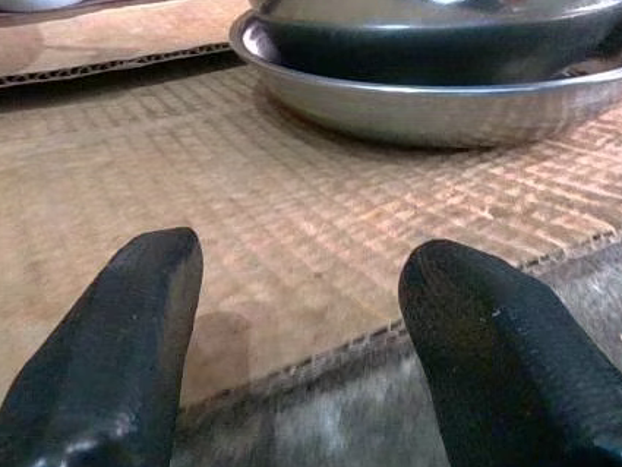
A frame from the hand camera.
the spot at (x=366, y=164) depth estimate (cm) ... 19
farther-by the spot at (x=201, y=174) vs the spot at (x=302, y=335) (cm) ... 7
the spot at (x=537, y=308) depth estimate (cm) ... 7
line length the spot at (x=537, y=308) to the spot at (x=366, y=164) (cm) ... 12
real distance the spot at (x=32, y=401) to the spot at (x=302, y=335) (cm) ... 7
true distance the spot at (x=558, y=315) to the spot at (x=142, y=346) (cm) ... 5
